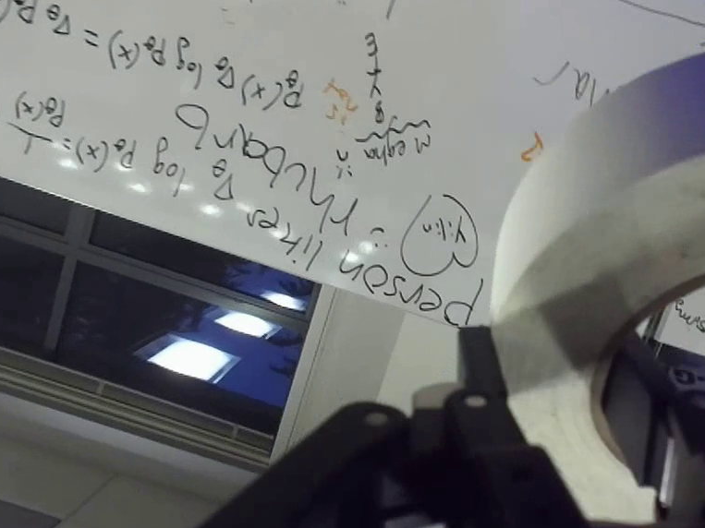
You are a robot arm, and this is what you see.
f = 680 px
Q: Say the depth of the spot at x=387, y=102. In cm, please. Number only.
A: 59.3
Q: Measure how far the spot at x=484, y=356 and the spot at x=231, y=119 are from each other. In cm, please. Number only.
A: 50.4
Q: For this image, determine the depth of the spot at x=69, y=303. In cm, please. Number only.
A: 254.2
